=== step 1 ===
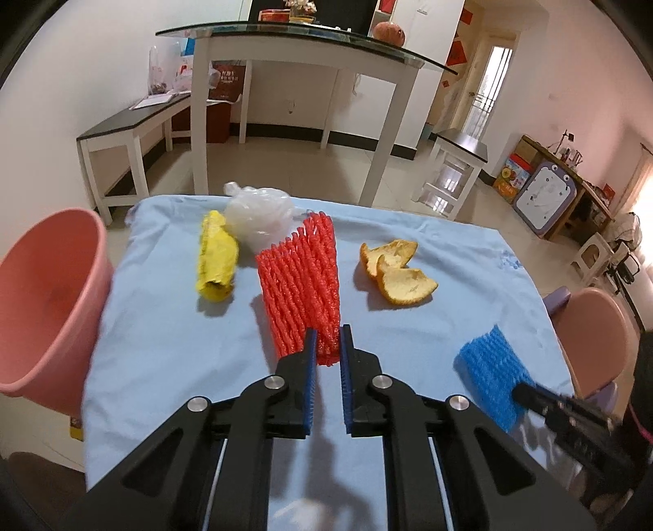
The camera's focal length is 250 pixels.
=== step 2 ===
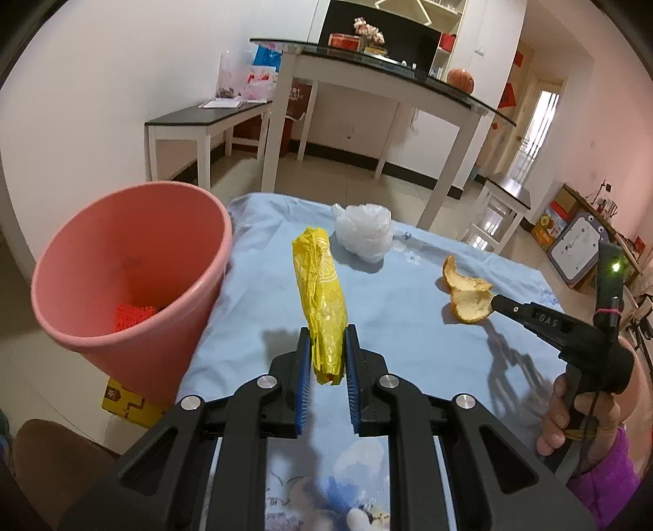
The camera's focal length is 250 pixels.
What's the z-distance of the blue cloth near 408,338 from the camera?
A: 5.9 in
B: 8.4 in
B
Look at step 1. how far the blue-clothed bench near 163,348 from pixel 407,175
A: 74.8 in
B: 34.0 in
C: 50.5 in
A
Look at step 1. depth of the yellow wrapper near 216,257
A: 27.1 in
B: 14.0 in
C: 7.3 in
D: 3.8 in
C
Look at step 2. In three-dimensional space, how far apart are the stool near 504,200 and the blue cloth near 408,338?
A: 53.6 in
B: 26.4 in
A
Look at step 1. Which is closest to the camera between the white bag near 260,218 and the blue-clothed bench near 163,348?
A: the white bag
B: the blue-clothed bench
B
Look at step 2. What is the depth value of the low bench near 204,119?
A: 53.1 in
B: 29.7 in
B
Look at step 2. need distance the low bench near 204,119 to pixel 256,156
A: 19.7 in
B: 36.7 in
B
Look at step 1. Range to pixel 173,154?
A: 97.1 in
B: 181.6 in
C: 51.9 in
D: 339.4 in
C
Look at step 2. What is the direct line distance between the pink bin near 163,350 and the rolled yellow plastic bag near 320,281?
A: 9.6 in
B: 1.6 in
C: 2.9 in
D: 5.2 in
D
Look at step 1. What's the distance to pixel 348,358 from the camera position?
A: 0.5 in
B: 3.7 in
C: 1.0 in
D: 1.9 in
B
